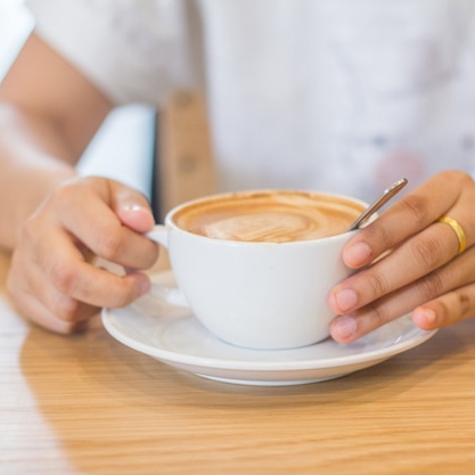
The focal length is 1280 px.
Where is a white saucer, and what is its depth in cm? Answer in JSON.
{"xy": [248, 363], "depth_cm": 57.0}
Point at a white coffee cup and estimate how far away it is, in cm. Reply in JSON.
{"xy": [258, 281], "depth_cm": 58.4}
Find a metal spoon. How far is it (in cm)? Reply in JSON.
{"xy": [378, 203], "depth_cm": 59.7}
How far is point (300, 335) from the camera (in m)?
0.607
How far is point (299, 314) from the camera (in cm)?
59.7
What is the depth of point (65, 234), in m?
0.654
